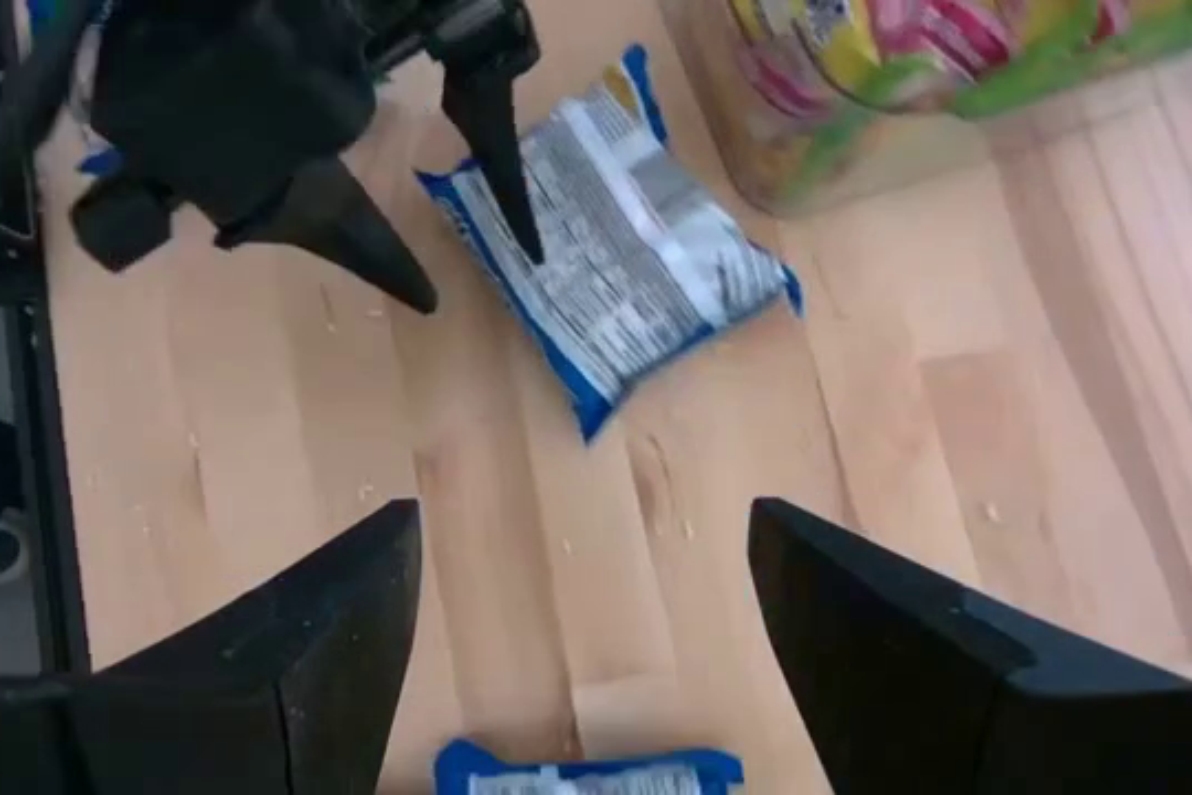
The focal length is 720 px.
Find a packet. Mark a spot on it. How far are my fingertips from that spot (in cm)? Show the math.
Where the fingertips would meet: pixel (595, 523), depth ≈ 10.9 cm
Packet: pixel (652, 277), depth ≈ 29.4 cm
Ahead = object depth - fingertip depth = 29.4 - 10.9 = 18.5 cm
Right of the fingertips ≈ 4.1 cm
Down from the fingertips ≈ -6.9 cm
Distance = √(ahead² + right² + down²) = √(18.5² + 4.1² + (-6.9)²) = 20.2 cm
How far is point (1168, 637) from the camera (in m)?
0.308
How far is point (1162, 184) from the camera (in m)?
0.342
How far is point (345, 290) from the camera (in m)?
0.323
